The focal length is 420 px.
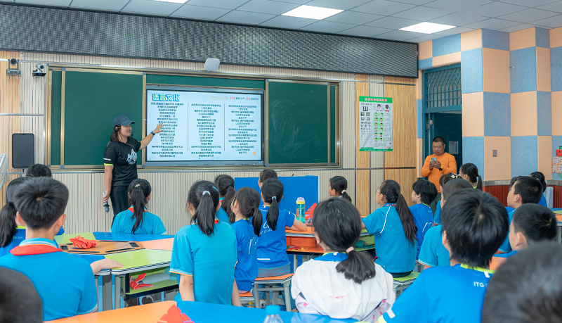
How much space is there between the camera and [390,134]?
7363 millimetres

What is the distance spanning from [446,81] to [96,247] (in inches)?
246

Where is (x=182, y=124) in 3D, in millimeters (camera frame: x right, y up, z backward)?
(-1410, 532, -6070)

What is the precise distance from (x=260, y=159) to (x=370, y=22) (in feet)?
8.51

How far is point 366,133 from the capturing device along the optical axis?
7.19m

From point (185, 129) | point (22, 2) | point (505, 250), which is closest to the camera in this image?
point (505, 250)

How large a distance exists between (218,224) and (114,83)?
13.1ft

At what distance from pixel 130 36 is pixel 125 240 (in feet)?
10.9

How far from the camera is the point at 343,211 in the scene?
5.80 feet

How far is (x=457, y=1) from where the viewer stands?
17.2 feet

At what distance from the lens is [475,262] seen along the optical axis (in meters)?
1.38

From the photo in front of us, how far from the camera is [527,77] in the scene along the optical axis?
21.6 ft

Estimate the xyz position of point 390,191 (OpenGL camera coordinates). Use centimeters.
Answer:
(88, -24, -338)

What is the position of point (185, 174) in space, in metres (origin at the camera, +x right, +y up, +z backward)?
(-1.35, -0.19, -6.01)

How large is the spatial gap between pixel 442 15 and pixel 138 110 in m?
4.36

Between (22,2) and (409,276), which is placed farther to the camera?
(22,2)

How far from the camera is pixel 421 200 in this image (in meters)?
3.94

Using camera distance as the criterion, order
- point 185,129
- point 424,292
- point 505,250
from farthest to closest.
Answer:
point 185,129, point 505,250, point 424,292

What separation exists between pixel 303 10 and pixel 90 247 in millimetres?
4074

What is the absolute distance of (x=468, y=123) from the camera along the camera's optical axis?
6.76 meters

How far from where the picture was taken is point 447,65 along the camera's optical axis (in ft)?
23.3

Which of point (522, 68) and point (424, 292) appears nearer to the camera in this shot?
point (424, 292)

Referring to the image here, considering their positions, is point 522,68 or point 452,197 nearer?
point 452,197
